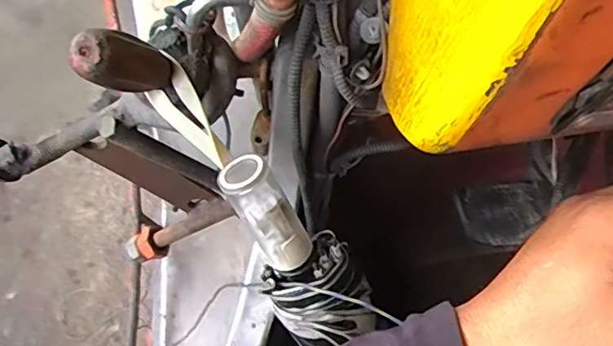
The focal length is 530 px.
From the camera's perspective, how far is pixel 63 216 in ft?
4.397

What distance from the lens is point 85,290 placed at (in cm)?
120.6

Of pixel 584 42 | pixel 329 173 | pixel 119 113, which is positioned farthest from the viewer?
pixel 329 173

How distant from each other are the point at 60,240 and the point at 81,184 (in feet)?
0.581

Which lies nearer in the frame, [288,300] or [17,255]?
[288,300]

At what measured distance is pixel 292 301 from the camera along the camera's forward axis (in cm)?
36.7

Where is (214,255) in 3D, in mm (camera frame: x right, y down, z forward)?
(-123, 110, 713)

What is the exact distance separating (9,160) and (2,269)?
1091mm

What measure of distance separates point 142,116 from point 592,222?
0.259 metres

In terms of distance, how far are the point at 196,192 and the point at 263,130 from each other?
11.4cm

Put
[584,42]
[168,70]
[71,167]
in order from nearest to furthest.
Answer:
[584,42] → [168,70] → [71,167]

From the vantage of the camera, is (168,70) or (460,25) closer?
(460,25)

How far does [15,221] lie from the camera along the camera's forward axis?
1326 mm

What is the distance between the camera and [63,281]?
4.101 feet

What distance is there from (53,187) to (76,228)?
5.67 inches

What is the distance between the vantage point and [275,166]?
38.6 cm

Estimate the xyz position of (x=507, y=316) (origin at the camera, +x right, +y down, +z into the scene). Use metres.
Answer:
(0.090, 0.064, 0.237)

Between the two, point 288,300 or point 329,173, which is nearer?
point 288,300

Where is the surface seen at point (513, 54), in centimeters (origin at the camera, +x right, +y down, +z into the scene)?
(6.8, -3.9, 17.4)

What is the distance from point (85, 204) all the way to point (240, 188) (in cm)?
119.7

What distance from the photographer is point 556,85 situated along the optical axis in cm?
19.8

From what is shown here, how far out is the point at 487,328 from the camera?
9.44 inches

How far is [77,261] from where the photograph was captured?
1.284 metres
